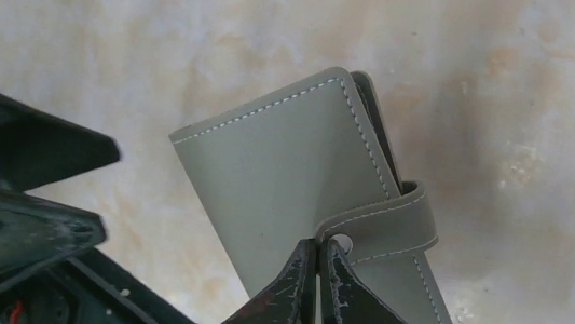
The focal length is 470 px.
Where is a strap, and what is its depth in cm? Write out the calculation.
Position in the image: (387, 227)
Edge pixels: (367, 207), (391, 257)
Span in pixels = sqrt((391 - 367)**2 + (257 - 207)**2) = 55 px
Physical span ~ 1.9 cm
Depth = focal length * physical span / span in pixels = 470 * 1.9 / 55 = 16.2 cm
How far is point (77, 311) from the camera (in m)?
0.367
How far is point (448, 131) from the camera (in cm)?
21.5
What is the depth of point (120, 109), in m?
0.330
